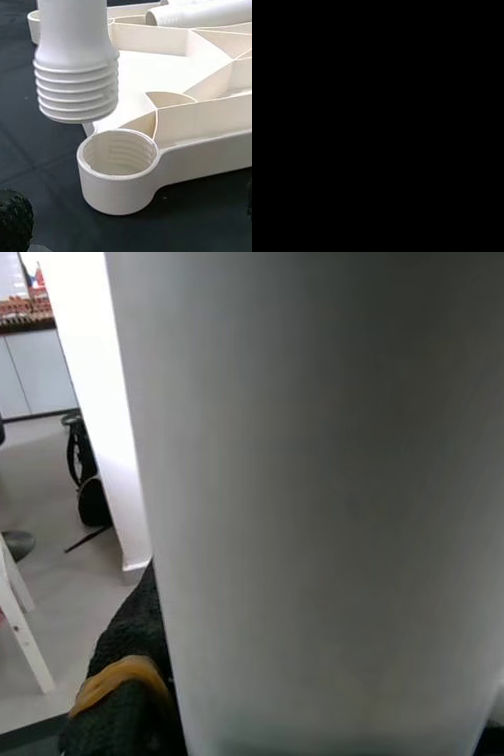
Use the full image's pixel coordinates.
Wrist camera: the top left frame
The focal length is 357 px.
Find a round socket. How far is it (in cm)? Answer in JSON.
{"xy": [118, 154], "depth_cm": 25.9}
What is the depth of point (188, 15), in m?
0.445
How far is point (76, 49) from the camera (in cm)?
17.3
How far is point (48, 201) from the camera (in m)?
0.255
